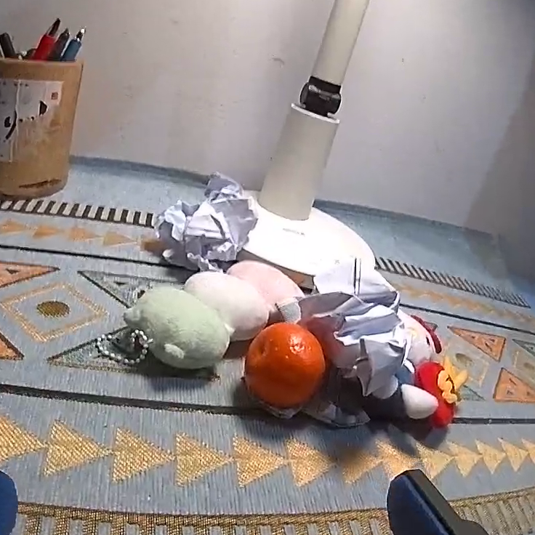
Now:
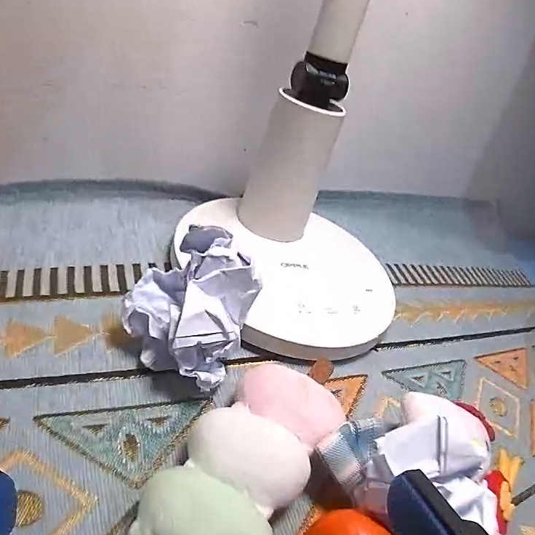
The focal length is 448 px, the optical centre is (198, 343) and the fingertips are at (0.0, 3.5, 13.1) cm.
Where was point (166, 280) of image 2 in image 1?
[189, 207]
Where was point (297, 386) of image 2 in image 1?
[270, 273]
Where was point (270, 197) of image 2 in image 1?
[281, 183]
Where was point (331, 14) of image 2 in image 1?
[328, 47]
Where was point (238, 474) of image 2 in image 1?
[211, 299]
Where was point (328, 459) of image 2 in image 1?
[283, 311]
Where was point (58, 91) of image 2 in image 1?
[136, 97]
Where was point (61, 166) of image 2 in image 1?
[131, 151]
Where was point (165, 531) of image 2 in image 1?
[149, 308]
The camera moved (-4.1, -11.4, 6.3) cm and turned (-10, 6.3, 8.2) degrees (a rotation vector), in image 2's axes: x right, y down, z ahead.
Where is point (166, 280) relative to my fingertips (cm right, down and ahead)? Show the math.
Same point in image 1: (189, 207)
Lens distortion: small
Corrected for the turn = (189, 207) rotated by (10, -6.3, -8.2) degrees = (110, 121)
Shift in y = 121 - 280 = -159 px
Pixels from centre = 121 - 343 = -222 px
Depth = (focal length * move down - pixels from centre * move ahead) / shift = (448 * (-11.4) - (-222) * 6.3) / (-159) = (-5107.2 - (-1398.6)) / (-159) = -3708.6 / (-159) = 23.3 cm
Right of the camera = (x - centre x) * depth / focal length = (166 - 198) * 23.3 / 448 = -1.7 cm
Down from the camera = (y - centre y) * depth / focal length = (280 - 343) * 23.3 / 448 = -3.3 cm
Offset = (right, down, depth) - fingertips = (-1.7, -3.3, 23.3) - (0.0, 3.5, 13.1) = (-1.7, -6.8, 10.2) cm
Would closing now pinch that exact spot? no
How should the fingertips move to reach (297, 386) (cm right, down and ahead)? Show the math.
Same point in image 1: (270, 273)
Lens distortion: small
Corrected for the turn = (270, 273) rotated by (10, -6.3, -8.2) degrees = (206, 185)
Shift in y = 185 - 386 = -201 px
Pixels from centre = 185 - 343 = -158 px
Depth = (focal length * move down - pixels from centre * move ahead) / shift = (448 * (-11.4) - (-158) * 6.3) / (-201) = (-5107.2 - (-995.4)) / (-201) = -4111.8 / (-201) = 20.5 cm
Right of the camera = (x - centre x) * depth / focal length = (297 - 198) * 20.5 / 448 = 4.5 cm
Down from the camera = (y - centre y) * depth / focal length = (386 - 343) * 20.5 / 448 = 2.0 cm
Offset = (right, down, depth) - fingertips = (4.5, 2.0, 20.5) - (0.0, 3.5, 13.1) = (4.5, -1.5, 7.4) cm
Would closing now pinch that exact spot? no
